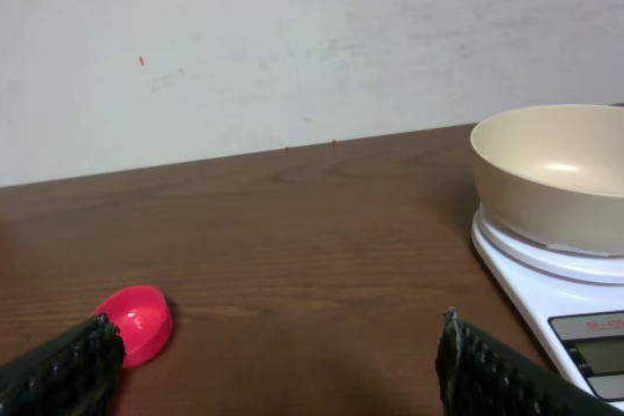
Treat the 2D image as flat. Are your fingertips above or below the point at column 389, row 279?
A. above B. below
B
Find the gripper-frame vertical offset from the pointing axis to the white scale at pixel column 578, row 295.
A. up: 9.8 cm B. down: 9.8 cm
B
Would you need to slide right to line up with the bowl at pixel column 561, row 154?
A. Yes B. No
A
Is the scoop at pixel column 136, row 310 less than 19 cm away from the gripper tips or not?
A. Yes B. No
B
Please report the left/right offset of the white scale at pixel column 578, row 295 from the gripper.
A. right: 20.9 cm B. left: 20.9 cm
A
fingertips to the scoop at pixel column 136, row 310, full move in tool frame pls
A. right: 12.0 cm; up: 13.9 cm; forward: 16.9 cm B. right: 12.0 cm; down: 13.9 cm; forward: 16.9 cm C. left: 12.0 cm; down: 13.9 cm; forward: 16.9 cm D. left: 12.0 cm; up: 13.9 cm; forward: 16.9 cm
C
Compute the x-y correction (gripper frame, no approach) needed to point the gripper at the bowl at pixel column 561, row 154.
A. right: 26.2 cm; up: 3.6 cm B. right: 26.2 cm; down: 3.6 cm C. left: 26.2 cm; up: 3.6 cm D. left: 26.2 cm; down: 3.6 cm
B
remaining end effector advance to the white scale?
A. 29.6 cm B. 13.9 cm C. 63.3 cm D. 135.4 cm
B
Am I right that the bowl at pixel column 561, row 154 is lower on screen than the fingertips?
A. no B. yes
A
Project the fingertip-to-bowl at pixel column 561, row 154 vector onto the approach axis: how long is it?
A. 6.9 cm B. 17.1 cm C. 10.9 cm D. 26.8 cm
D
